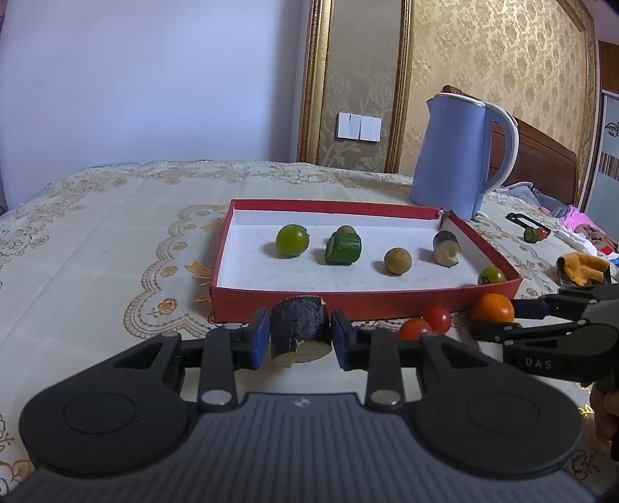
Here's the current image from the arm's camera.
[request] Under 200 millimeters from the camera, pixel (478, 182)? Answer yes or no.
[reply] no
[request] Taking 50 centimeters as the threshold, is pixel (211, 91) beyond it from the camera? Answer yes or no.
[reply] yes
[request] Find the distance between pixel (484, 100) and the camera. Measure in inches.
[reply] Roughly 42.8 inches.
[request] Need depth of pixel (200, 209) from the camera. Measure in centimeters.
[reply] It's roughly 41.2 centimeters from the lens.
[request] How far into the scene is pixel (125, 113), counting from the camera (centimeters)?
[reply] Pixel (125, 113) sits about 76.5 centimeters away.
